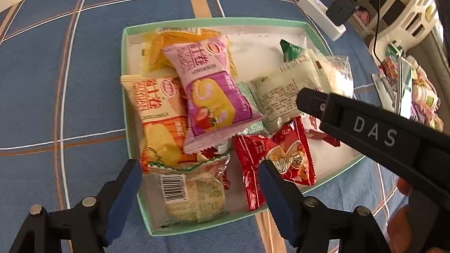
| width (the barcode at 173,184) | 18mm |
